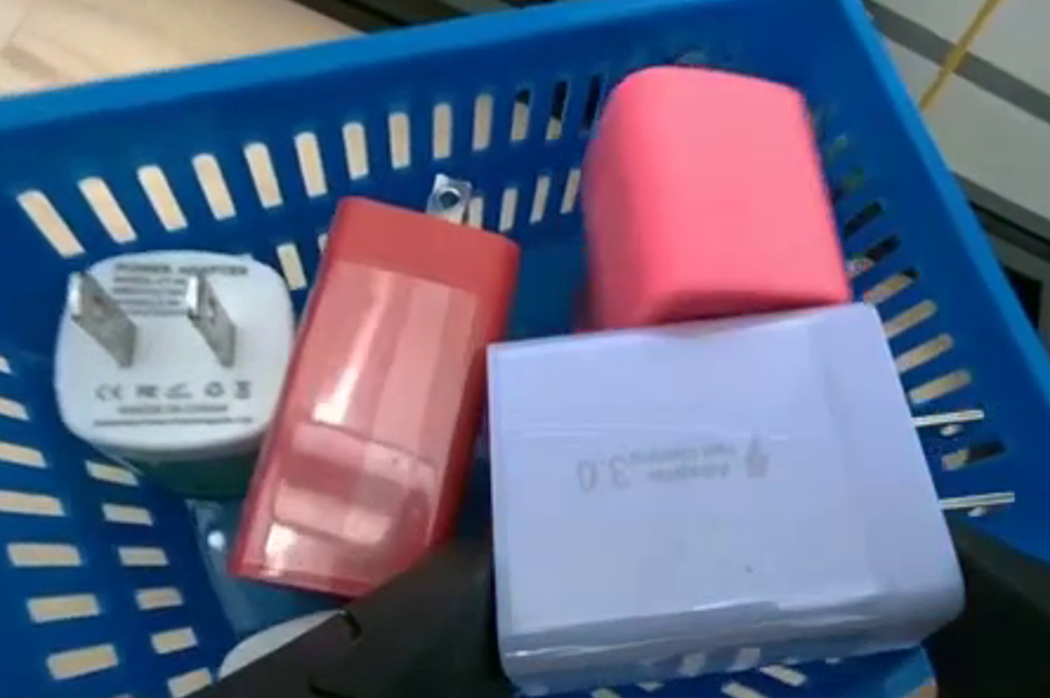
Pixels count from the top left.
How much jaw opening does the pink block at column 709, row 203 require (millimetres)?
About 35 mm, judging by the image.

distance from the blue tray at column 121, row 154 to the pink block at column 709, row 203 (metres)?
Best guess: 0.073 m.

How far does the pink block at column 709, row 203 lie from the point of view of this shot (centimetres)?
That's 10.1 cm.

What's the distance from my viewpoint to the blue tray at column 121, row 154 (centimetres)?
Looks like 9.2 cm.

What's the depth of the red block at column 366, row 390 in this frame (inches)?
Its depth is about 3.8 in.

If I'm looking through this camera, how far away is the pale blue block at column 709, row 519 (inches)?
Around 3.4 in.

